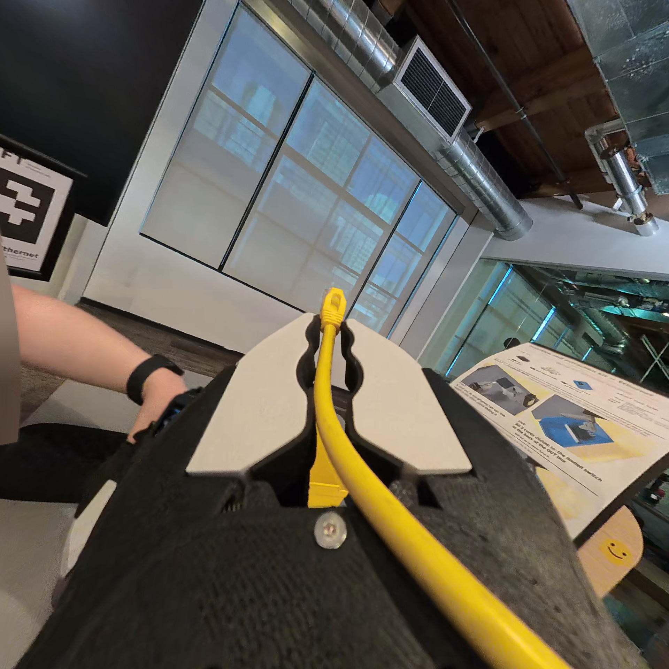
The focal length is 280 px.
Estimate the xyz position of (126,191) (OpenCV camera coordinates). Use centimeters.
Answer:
(-170.6, -117.5, 230.1)

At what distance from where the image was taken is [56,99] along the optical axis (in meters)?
1.03

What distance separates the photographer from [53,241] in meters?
0.74

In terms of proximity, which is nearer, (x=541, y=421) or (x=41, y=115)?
(x=541, y=421)

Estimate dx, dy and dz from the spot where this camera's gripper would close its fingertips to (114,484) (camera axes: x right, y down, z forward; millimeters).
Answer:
(-202, 145, 115)

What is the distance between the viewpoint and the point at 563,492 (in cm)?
37.0

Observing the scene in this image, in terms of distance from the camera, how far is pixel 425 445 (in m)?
0.07

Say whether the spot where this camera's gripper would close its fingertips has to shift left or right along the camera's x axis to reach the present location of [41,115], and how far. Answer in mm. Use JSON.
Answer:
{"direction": "left", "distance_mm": 1067}

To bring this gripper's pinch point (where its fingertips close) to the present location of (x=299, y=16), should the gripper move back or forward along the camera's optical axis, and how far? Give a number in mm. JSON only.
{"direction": "forward", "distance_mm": 2194}

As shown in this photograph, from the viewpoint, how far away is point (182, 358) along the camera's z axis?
2.42 metres

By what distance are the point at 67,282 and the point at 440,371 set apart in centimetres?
439.2

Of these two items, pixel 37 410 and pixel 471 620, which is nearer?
pixel 471 620

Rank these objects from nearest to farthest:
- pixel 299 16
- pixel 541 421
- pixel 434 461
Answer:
pixel 434 461 < pixel 541 421 < pixel 299 16

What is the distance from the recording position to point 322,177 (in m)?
2.91

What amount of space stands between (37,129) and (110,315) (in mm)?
1786

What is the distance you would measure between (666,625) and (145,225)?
17.235 feet

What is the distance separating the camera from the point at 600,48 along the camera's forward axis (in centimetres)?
133.9

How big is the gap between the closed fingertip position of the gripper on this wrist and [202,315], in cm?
301.8

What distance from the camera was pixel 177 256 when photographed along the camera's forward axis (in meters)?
2.60

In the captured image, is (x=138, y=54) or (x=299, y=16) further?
(x=299, y=16)

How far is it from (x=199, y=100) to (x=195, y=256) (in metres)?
1.27

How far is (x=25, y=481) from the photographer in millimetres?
340

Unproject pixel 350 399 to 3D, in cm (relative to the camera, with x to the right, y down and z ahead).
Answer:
(20.1, 84.8, 364.2)

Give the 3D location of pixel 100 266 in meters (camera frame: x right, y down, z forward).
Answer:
(-1.999, -0.583, 2.401)

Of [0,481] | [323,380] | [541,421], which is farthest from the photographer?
[541,421]

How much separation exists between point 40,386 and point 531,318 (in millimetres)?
5964

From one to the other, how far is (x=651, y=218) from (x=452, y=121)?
169.2cm
